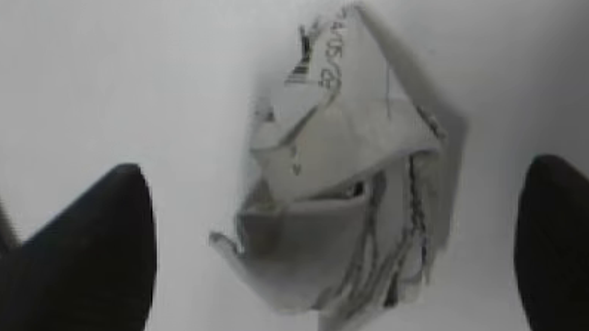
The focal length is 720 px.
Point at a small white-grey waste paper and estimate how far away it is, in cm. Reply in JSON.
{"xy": [333, 222], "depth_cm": 12.8}
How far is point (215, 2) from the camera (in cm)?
14.7
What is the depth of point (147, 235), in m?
0.12
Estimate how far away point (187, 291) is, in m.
0.17
